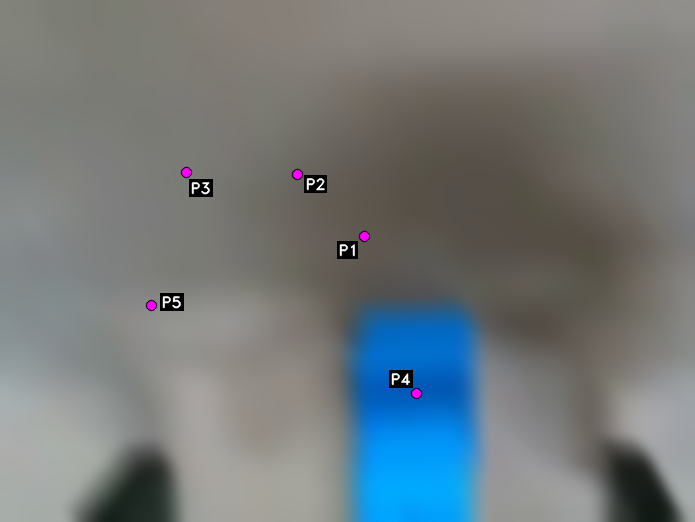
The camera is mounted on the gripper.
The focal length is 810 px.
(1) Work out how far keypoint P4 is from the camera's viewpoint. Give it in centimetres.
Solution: 13.2
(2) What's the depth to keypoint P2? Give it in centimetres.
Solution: 14.7
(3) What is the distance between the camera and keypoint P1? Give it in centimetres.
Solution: 14.9
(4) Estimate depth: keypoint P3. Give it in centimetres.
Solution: 15.0
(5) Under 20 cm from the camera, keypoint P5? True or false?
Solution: true
